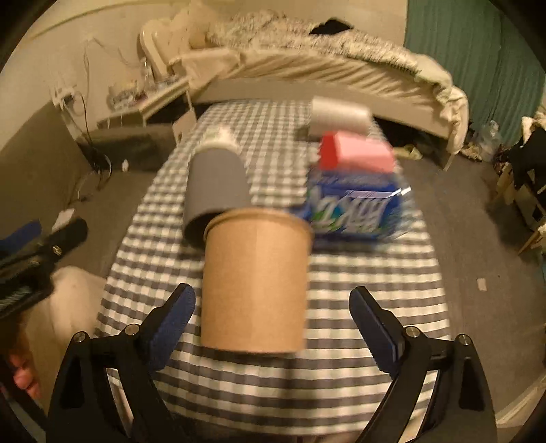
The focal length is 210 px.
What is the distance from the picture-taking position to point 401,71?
29.21 inches

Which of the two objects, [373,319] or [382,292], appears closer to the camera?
[373,319]

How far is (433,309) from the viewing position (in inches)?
6.51

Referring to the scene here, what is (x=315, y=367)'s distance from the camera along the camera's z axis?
14.8 centimetres

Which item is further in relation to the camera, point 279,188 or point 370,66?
point 370,66

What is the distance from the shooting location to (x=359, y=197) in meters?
0.174

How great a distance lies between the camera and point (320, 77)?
92.3 cm

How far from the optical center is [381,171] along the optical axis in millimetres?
247

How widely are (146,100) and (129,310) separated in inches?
39.38

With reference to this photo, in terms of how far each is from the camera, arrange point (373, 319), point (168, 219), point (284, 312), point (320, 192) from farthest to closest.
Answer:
point (168, 219) > point (320, 192) > point (284, 312) > point (373, 319)

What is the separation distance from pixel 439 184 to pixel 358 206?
4.406ft

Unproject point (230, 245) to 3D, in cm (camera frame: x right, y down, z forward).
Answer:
(-2.7, 1.1, 13.3)

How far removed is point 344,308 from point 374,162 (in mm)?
183

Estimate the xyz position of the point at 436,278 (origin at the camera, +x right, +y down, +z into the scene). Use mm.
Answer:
(191, 58, 185)

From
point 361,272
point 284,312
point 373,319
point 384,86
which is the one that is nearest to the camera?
point 373,319

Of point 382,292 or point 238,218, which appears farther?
point 382,292

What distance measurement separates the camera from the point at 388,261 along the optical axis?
0.204 meters

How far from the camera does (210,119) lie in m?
0.399

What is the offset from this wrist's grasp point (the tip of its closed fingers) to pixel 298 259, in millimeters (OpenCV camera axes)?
(16, -16, 9)

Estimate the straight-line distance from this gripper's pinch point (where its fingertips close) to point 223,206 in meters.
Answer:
0.078

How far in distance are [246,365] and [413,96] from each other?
139.2cm

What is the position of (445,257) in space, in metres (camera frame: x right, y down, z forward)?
(0.824, 0.134, 0.746)

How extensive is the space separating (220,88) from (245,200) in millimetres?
1242

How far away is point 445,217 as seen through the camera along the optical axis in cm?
87.9

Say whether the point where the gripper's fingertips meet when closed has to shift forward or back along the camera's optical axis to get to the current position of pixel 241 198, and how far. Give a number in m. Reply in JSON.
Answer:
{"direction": "forward", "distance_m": 0.052}

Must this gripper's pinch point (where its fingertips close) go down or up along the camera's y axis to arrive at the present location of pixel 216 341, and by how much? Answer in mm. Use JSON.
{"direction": "down", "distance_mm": 32}

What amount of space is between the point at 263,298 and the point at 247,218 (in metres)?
0.052
